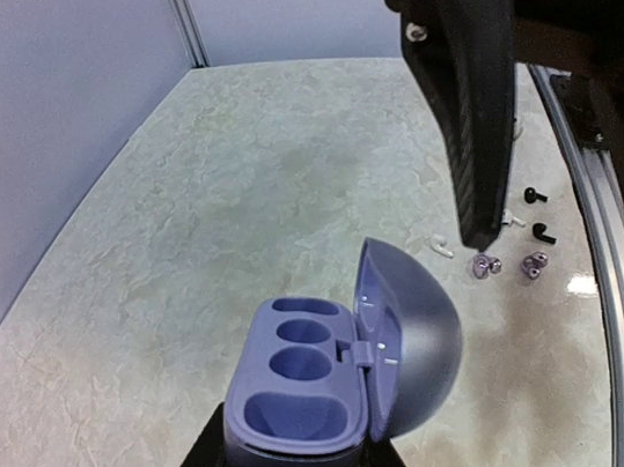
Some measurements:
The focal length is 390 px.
- Please tell me whether the blue case at (x=300, y=391) or the spot at pixel (x=434, y=223) is farther from the camera. Use a full sentence.
- Of the blue case at (x=300, y=391) and the spot at pixel (x=434, y=223), the one farther from the camera is the spot at pixel (x=434, y=223).
- How far does the camera sit from the spot at pixel (x=623, y=157), in mm? Use a full sentence.
- Seen from the camera, the spot at pixel (x=623, y=157) lies at a depth of 79mm.
- Which one is more distant from the lens: the spot at pixel (x=558, y=124) or the spot at pixel (x=132, y=312)? Use a full sentence.
- Of the spot at pixel (x=558, y=124) and the spot at pixel (x=132, y=312), the camera is farther from the spot at pixel (x=558, y=124).
- More than 900mm between the camera and the spot at pixel (x=44, y=42)?
- no
